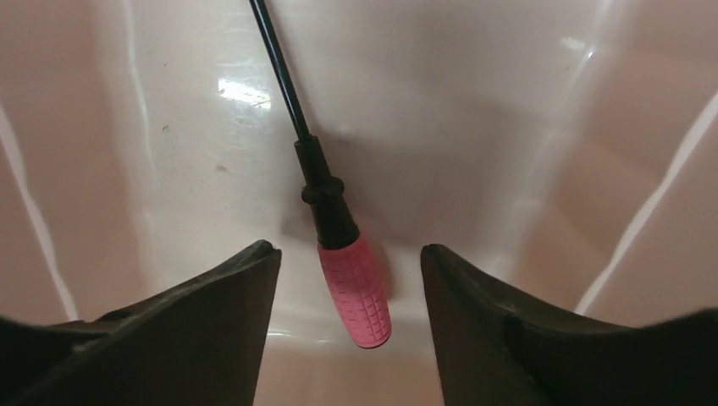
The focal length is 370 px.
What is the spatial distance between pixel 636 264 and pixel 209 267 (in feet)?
0.536

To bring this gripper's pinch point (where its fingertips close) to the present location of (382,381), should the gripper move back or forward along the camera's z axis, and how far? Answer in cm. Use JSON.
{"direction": "forward", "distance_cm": 4.2}

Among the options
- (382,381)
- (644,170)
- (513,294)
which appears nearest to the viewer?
(513,294)

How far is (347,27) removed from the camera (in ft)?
0.371

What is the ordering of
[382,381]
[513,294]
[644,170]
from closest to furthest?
[513,294] < [644,170] < [382,381]

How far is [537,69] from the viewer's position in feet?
0.393

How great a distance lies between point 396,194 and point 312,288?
0.064 m

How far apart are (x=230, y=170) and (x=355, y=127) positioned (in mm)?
51

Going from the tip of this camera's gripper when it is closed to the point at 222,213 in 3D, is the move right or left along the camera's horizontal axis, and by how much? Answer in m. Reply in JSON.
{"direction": "left", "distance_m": 0.052}

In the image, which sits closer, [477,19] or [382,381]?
[477,19]

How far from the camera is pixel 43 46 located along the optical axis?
0.100m

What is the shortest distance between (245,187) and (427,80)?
0.079 metres

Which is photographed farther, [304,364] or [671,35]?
[304,364]

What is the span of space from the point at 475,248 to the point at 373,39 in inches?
3.79

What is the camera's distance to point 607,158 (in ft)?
0.385

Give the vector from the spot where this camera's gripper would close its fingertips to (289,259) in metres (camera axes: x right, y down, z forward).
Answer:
(-0.027, 0.007, 0.015)

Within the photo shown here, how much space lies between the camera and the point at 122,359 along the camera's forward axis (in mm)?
52

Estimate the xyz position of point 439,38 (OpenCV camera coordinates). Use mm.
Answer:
(26, -52, 115)

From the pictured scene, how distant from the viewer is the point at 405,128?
0.431 ft

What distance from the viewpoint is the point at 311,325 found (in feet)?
0.621

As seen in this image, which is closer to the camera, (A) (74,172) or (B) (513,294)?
(B) (513,294)

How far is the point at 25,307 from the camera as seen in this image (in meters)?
0.112

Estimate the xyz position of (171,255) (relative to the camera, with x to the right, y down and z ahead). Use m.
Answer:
(-0.082, 0.023, 0.162)

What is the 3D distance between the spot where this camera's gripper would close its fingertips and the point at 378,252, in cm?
1.9

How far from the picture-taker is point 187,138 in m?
0.134

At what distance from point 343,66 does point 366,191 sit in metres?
0.049

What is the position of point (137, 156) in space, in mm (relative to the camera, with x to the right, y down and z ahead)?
(-81, -17, 135)
